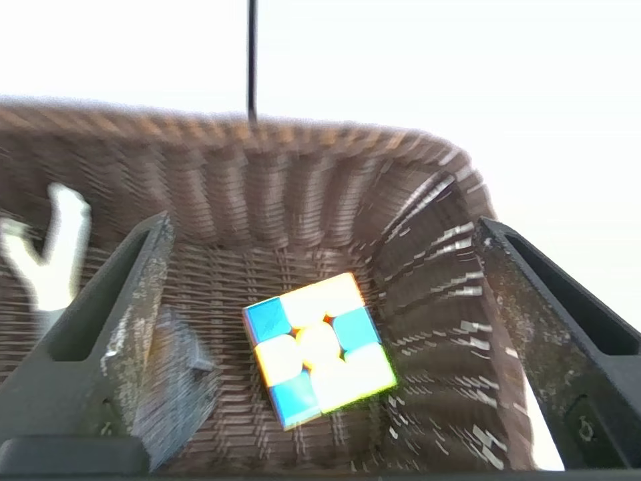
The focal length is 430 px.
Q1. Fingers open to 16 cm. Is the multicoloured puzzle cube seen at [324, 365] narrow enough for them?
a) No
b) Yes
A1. b

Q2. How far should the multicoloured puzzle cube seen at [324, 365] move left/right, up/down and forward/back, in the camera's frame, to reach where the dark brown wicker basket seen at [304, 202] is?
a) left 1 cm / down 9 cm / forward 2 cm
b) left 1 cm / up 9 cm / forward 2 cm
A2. b

